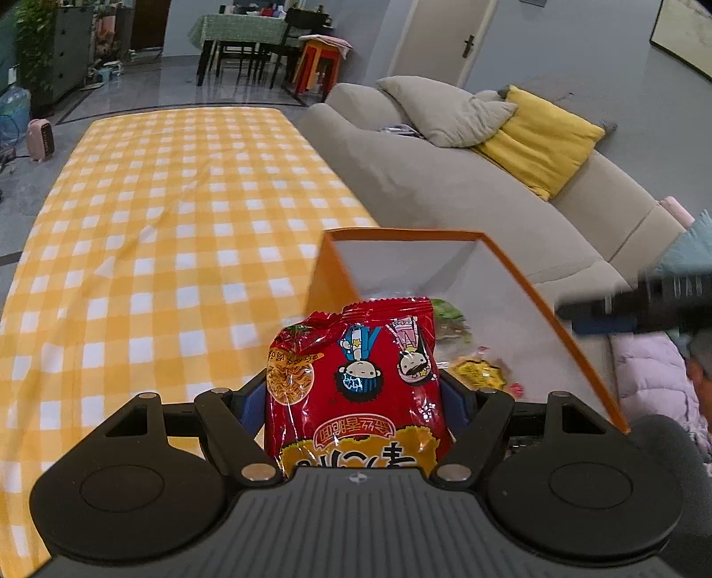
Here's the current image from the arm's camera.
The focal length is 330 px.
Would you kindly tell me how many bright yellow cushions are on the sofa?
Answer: There is one bright yellow cushion on the sofa.
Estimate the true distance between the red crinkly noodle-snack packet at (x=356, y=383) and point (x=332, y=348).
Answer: 1.7 centimetres
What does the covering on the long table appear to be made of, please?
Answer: It appears to be made of fabric or a similar cloth-like material.
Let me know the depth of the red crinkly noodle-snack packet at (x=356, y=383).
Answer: 11.5 centimetres
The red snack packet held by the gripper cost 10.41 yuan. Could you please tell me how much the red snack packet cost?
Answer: The red snack packet cost 10.41 yuan.
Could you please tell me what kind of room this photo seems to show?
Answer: It seems to be a living room in a home, with a dining area at the back.
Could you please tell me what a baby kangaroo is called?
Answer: A joey
